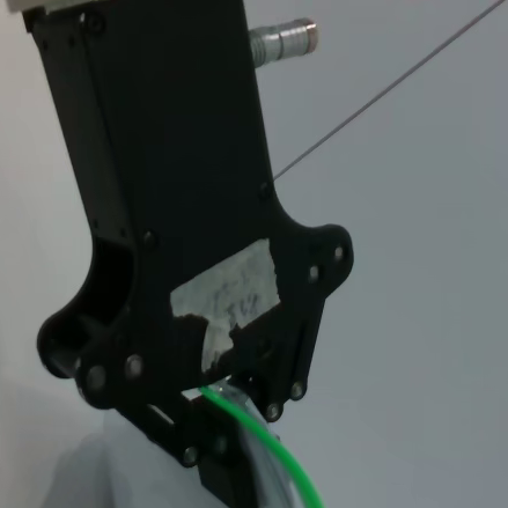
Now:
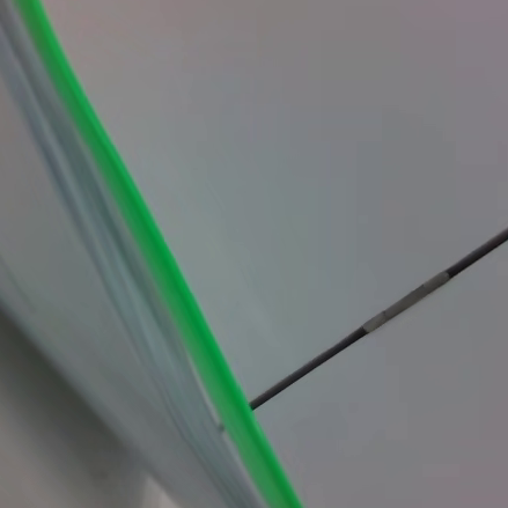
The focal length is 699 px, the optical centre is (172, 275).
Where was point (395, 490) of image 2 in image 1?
out of view
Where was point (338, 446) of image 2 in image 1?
out of view
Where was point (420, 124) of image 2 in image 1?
out of view
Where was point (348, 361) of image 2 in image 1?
out of view
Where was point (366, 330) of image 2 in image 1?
out of view
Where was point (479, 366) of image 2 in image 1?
out of view
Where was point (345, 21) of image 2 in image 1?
out of view
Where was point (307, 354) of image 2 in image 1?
out of view
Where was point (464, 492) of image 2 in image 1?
out of view
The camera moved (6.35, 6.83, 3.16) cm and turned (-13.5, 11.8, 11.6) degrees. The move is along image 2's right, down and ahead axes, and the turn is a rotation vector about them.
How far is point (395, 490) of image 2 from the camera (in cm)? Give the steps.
In image 1: out of view, so can't triangulate
Estimated depth ~ 33.6 cm
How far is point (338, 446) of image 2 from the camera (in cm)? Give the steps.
In image 1: out of view, so can't triangulate
Estimated depth ~ 34.0 cm
